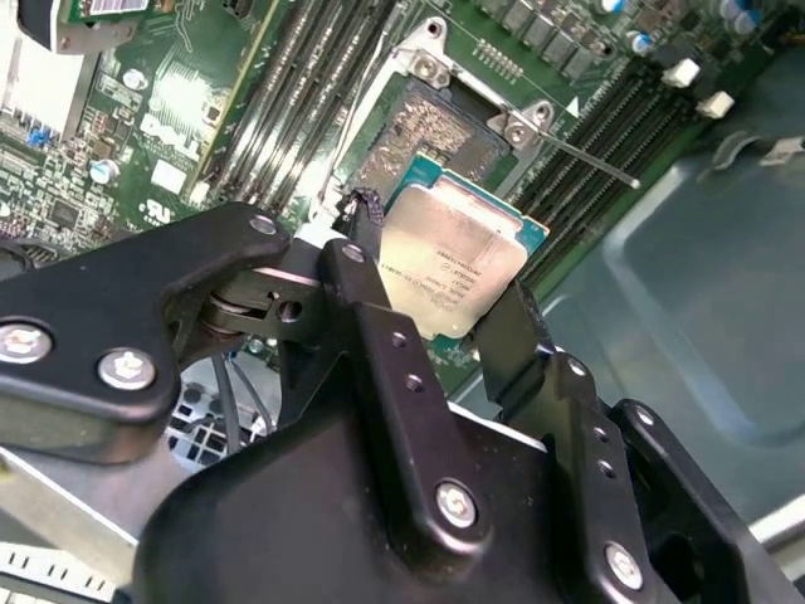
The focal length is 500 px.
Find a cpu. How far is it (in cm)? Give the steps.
Location: (459, 253)
Opposite edges: (384, 219), (502, 292)
Apparent size = sqrt((502 - 384)**2 + (292 - 219)**2) = 139 px
Actual size ~ 4.3 cm
Distance = focal length * actual size / apparent size = 500 * 4.3 / 139 = 15.5 cm
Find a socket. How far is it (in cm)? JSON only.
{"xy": [434, 132], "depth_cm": 21.3}
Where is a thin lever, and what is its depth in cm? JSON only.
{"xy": [595, 161], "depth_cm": 21.9}
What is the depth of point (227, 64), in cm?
20.2
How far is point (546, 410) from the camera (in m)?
0.111
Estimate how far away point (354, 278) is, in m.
0.105
